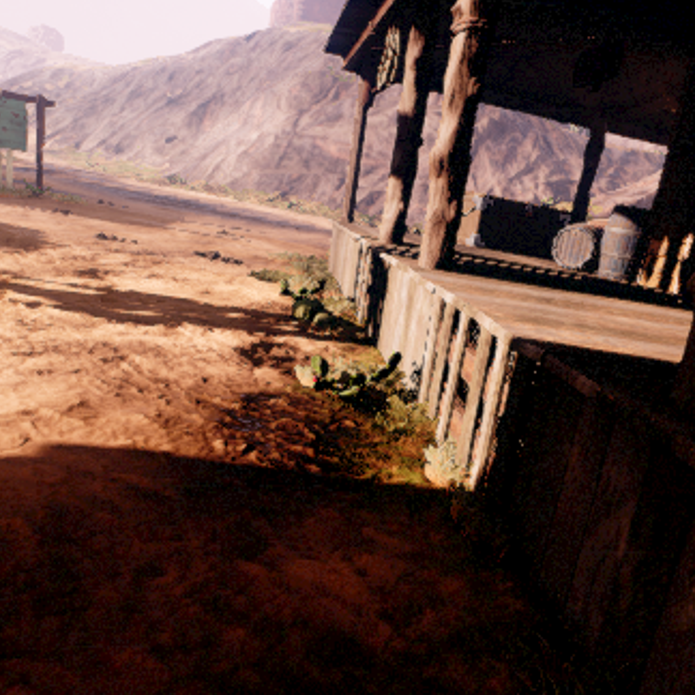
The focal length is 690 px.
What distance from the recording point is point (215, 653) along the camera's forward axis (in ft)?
7.21

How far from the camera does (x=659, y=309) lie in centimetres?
577

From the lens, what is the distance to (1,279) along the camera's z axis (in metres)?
7.76

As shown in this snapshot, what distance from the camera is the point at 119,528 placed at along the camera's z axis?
9.53ft

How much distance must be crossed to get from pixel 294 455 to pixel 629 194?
91.1ft

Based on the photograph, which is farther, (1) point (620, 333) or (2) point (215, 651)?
(1) point (620, 333)

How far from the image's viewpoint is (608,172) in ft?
156

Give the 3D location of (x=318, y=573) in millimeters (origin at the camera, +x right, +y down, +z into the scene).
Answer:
(-112, 912, 2710)

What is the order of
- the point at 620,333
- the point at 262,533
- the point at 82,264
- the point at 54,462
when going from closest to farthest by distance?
the point at 262,533 → the point at 54,462 → the point at 620,333 → the point at 82,264

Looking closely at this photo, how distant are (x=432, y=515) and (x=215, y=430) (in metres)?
1.51

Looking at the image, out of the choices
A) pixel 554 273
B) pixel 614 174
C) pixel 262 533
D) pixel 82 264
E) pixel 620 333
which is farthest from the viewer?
pixel 614 174

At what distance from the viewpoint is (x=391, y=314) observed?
6.58 meters

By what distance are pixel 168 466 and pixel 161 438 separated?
1.39ft

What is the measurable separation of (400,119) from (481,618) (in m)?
6.64

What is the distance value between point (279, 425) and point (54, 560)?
75.0 inches

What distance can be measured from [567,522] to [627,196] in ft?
92.5

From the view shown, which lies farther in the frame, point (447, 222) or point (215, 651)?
point (447, 222)

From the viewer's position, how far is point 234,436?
13.6 ft

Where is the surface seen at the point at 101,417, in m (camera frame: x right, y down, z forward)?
(-1.39, 0.42, 4.16)

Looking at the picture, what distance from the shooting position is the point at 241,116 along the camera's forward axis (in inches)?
2002

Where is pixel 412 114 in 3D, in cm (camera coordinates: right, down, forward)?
(77, -257, 798)

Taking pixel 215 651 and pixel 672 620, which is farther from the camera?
pixel 215 651

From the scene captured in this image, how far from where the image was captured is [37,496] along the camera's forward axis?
3113 mm
